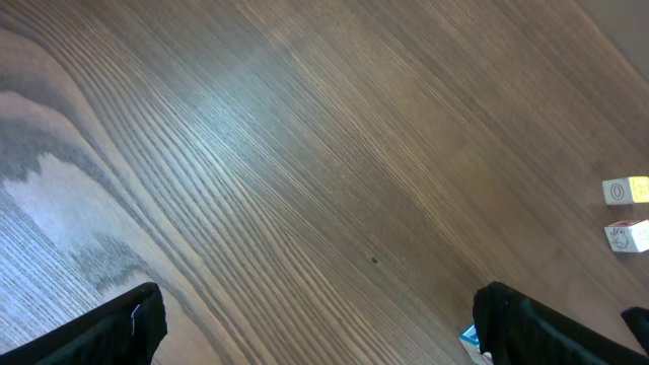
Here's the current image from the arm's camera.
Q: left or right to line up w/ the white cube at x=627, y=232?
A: The answer is right.
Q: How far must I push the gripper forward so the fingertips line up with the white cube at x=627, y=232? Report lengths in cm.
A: Around 23.6 centimeters to go.
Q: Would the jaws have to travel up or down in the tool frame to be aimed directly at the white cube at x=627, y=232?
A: You'd move down.
